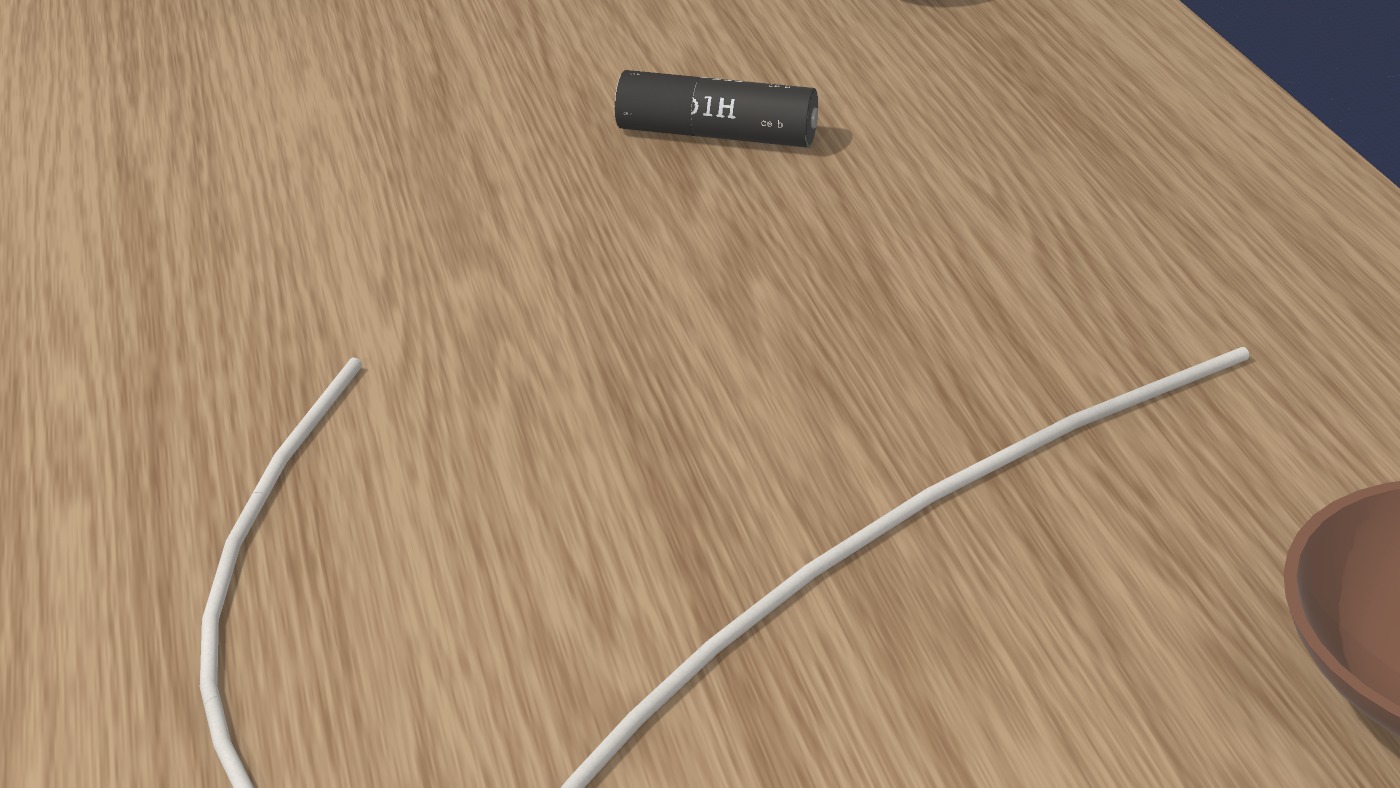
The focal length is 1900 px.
Relative to the camera, the battery at (716, 108) is deeper than the point at (1369, 608) by 20 centimetres.
From the viewpoint of this photo, the point at (1318, 405) is 54 centimetres away.
The distance from the camera to the point at (311, 89) is 72 centimetres.
In this image, the depth of the point at (162, 415) is roughly 55 centimetres.
